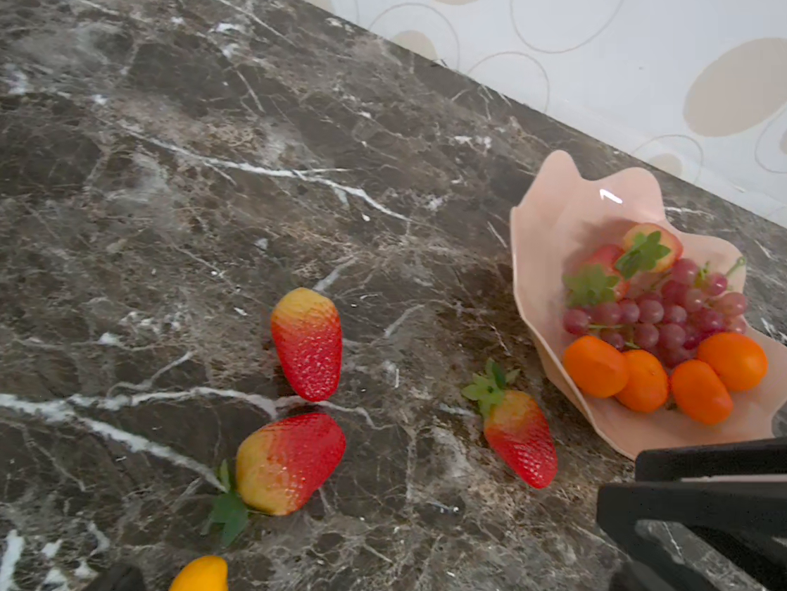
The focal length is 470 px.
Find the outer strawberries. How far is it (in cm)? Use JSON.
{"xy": [308, 344], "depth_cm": 25.8}
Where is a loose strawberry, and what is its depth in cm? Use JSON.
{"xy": [523, 436], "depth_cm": 28.2}
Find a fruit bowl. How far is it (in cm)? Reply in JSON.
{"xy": [567, 209], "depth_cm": 38.4}
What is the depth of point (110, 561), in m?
0.207
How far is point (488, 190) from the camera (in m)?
0.421
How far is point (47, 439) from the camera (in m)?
0.218
